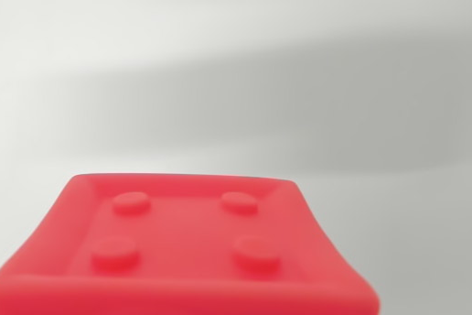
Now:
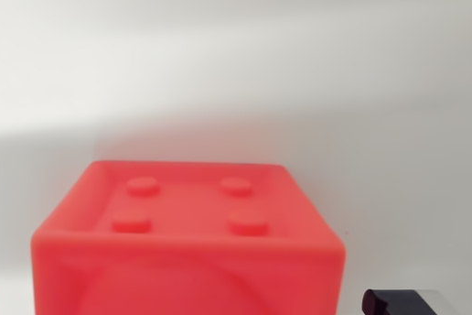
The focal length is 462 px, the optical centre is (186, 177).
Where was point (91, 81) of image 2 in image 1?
[135, 63]
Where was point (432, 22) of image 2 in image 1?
[314, 34]
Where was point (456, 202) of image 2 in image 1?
[333, 133]
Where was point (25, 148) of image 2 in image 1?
[97, 101]
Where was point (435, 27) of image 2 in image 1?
[316, 37]
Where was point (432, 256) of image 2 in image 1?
[322, 165]
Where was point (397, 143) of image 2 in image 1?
[299, 99]
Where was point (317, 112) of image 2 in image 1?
[256, 81]
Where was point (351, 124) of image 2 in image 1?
[274, 88]
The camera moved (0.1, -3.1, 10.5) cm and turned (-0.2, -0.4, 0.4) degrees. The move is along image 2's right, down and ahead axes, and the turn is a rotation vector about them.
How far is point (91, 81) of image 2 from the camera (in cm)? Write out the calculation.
In image 1: (135, 63)
Lens distortion: small
Without the rotation = (135, 63) rotated by (0.2, 0.4, -0.4) degrees = (137, 62)
Shift in x = 137 - 91 = 46 px
Pixels from centre = 137 - 186 = -49 px
Depth = (focal length * move right - pixels from centre * move ahead) / shift = (462 * 0.1 - (-49) * 10.5) / 46 = (46.2 - (-514.5)) / 46 = 560.7 / 46 = 12.2 cm
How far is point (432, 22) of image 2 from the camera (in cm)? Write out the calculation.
In image 1: (314, 34)
Lens distortion: small
Without the rotation = (314, 34) rotated by (0.2, 0.4, -0.4) degrees = (317, 31)
Shift in x = 317 - 432 = -115 px
Pixels from centre = 317 - 186 = 131 px
Depth = (focal length * move right - pixels from centre * move ahead) / shift = (462 * 0.1 - 131 * 10.5) / (-115) = (46.2 - 1375.5) / (-115) = -1329.3 / (-115) = 11.6 cm
